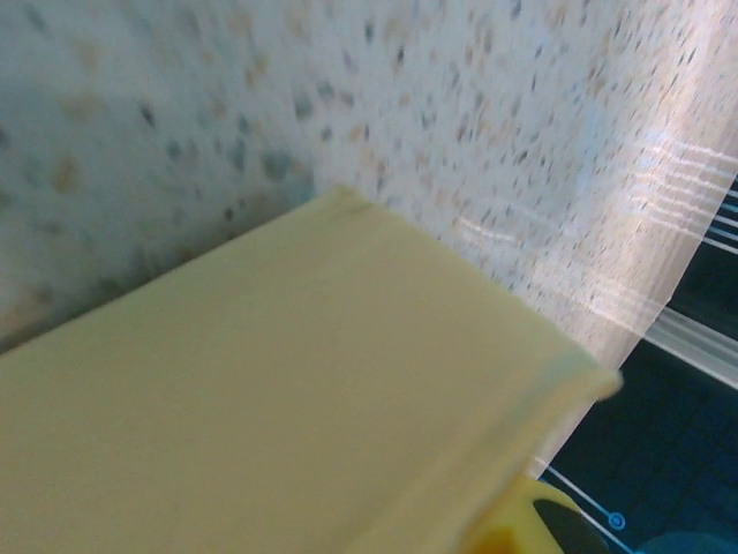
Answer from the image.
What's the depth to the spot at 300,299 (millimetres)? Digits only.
49
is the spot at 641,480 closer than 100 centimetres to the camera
yep
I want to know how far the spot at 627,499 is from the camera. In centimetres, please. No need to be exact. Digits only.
54
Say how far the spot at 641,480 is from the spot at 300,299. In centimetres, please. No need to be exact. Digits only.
65
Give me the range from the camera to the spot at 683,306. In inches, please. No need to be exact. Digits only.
23
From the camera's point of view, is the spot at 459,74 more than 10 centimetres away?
nope
